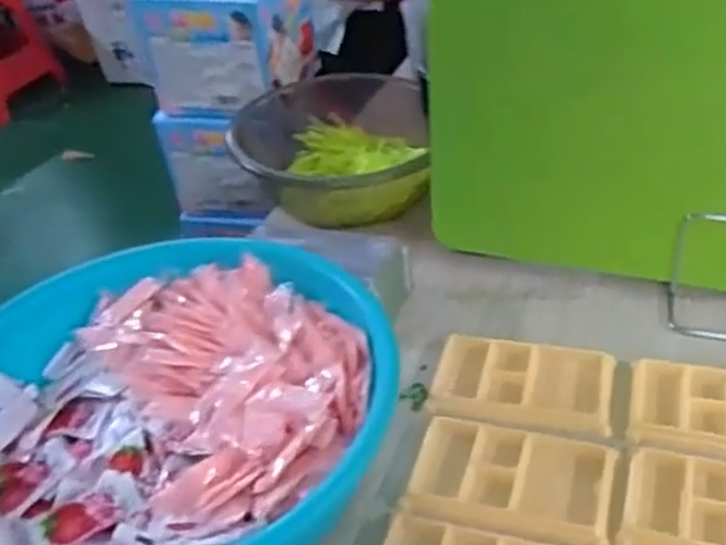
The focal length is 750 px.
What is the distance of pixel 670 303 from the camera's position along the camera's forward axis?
61.5cm

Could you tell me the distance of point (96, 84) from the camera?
2541 millimetres

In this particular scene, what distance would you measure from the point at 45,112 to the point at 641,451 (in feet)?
7.599

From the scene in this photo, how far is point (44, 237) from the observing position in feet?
7.217

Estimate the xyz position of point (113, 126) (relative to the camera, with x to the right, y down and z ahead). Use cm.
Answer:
(-78.6, -46.5, 262.2)

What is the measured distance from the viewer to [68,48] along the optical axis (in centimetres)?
244.0

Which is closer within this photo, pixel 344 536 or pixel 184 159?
pixel 344 536

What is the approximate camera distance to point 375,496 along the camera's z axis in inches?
20.21

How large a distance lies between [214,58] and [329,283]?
43.4 cm

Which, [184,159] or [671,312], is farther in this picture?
[184,159]

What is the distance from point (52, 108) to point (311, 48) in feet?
5.678

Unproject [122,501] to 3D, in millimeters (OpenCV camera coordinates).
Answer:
(-137, 134, 456)

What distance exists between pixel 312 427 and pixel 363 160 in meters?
0.410

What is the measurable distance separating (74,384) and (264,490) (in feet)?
0.584

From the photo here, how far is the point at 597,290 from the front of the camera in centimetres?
64.1

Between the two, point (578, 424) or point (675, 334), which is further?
point (675, 334)

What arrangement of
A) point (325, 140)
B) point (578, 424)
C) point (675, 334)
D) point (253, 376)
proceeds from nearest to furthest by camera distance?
point (253, 376) < point (578, 424) < point (675, 334) < point (325, 140)

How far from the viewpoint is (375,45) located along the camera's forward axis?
1.232m

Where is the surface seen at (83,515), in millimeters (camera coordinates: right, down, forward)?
(-156, 139, 451)

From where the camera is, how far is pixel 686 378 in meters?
0.537

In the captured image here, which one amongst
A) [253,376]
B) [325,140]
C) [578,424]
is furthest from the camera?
[325,140]

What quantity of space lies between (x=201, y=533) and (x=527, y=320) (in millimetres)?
321

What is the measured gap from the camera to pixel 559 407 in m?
0.539
